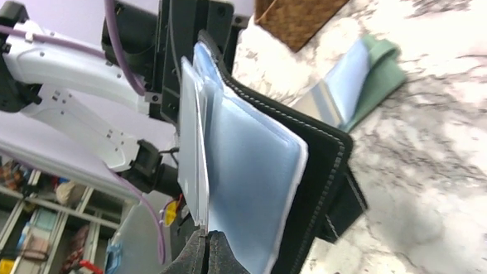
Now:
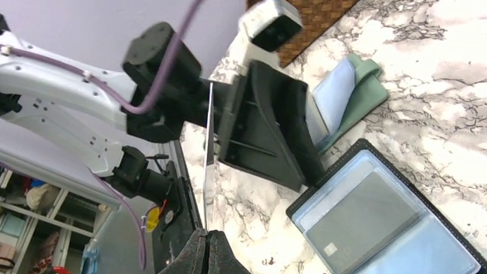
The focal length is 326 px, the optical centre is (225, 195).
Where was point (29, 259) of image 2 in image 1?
[62, 251]
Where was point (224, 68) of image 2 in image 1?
[238, 56]
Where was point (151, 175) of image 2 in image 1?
[166, 169]
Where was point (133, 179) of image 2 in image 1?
[150, 172]
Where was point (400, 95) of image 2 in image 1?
[419, 77]
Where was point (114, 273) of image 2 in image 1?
[136, 267]
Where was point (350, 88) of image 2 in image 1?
[365, 72]
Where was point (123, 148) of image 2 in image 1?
[139, 142]
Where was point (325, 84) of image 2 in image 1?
[339, 68]
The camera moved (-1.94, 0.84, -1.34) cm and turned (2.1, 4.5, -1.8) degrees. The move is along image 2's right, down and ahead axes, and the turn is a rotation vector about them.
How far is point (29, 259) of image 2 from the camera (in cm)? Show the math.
Same point in image 1: (62, 251)
Lens distortion: small
Without the rotation = (62, 251) rotated by (-2.1, -4.5, 1.8) degrees = (25, 260)
Shift in x = 25 − 29 = -4 px, too small to triangulate
Estimated depth ≈ 271.5 cm
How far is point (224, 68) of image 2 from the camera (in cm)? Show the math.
Same point in image 1: (238, 56)
Lens distortion: small
Without the rotation = (238, 56) rotated by (-2.1, -4.5, 1.8) degrees = (216, 70)
Shift in x = 216 − 224 = -8 px, too small to triangulate
Estimated depth ≈ 75.4 cm
